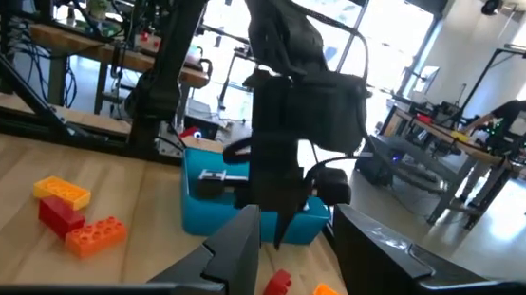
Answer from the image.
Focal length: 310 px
Operator: Suppose a half-photo thumbnail must include the orange-red block located at column 100, row 235. Which half, left or right, should it show?
Robot: Left
Operator: A vertical line starts at the photo's centre and slides sideways. To reach a side edge without ever crossing the orange-red block located at column 100, row 235, which way should it slide, right or left?
Robot: Right
